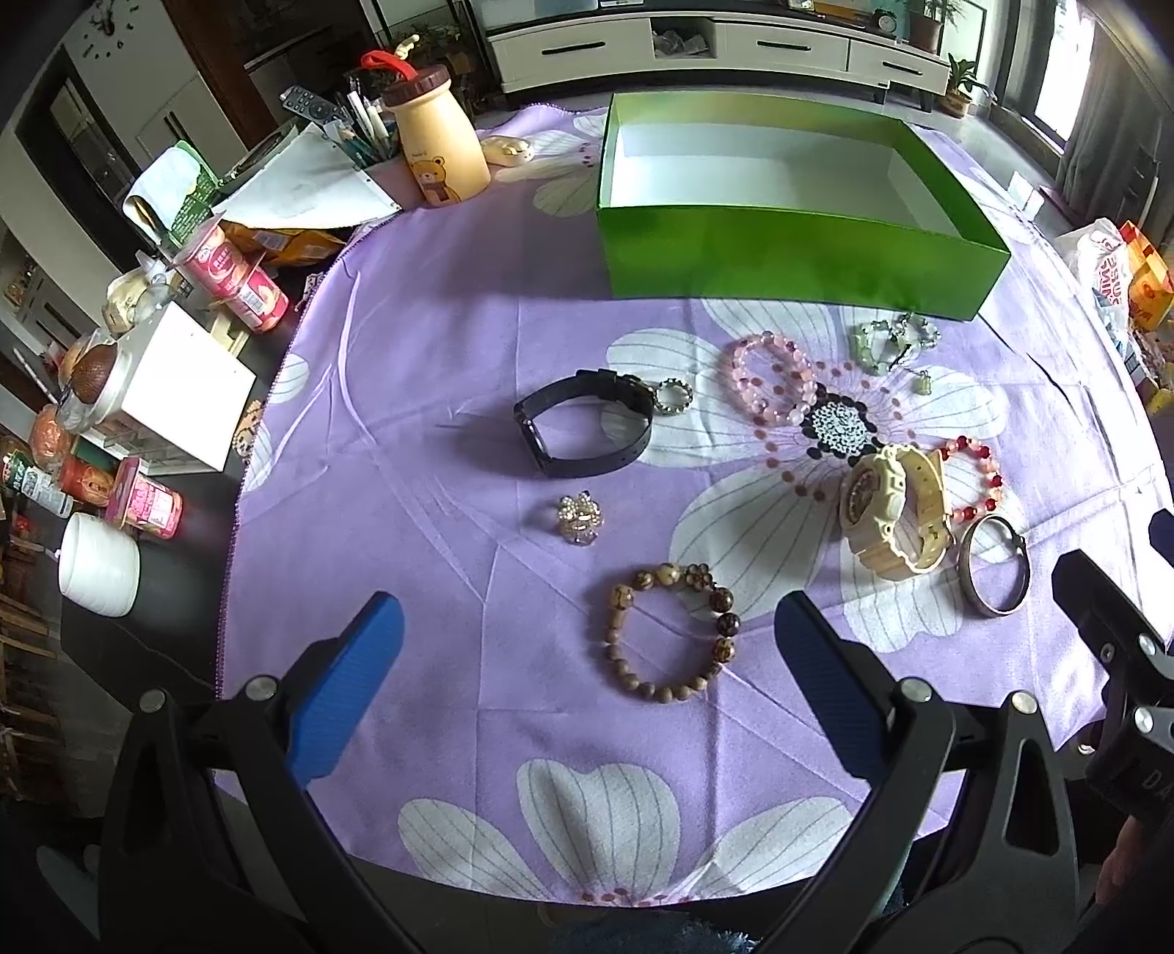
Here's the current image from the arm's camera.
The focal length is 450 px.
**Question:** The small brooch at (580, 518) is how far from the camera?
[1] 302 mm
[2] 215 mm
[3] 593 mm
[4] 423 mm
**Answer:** [2] 215 mm

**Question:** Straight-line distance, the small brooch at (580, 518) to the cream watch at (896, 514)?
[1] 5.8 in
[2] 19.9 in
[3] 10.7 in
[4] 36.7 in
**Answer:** [1] 5.8 in

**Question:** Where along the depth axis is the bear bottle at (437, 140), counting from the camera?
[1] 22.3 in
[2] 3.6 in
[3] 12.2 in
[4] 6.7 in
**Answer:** [3] 12.2 in

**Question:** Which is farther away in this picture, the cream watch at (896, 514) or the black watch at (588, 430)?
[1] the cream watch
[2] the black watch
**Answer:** [2] the black watch

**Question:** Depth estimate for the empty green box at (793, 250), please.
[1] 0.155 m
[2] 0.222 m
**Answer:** [2] 0.222 m

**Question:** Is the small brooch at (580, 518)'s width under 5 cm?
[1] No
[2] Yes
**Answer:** [2] Yes

